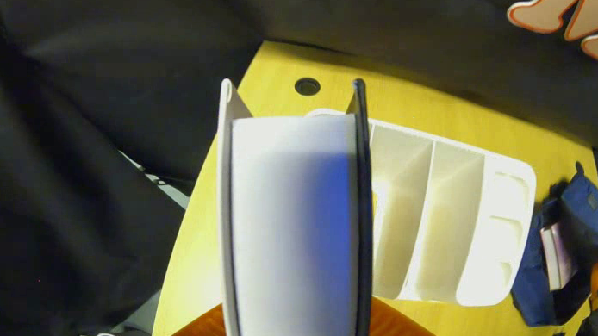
Of the spot at pixel (504, 251) and the table near (199, 261), the camera is closer to the spot at pixel (504, 251).
The spot at pixel (99, 142) lies at a distance from the table near (199, 261) of about 38.2 centimeters.
The real-world distance between the spot at pixel (297, 44) and the bookshelf near (440, 218) is approximately 54.7 centimeters.
The vector from the spot at pixel (450, 195) to the spot at pixel (109, 256) has a length of 90.9 centimeters.
In this image, the depth of the bookshelf near (440, 218) is roughly 40.9 centimeters.
In the real scene, the spot at pixel (187, 103) and the spot at pixel (504, 251) are separated by 72.9 centimeters, point to point.
The z-distance from the camera to the spot at pixel (450, 195) is 39.6 centimeters.
The distance from the camera to the spot at pixel (99, 142) is 50.0 centimeters.
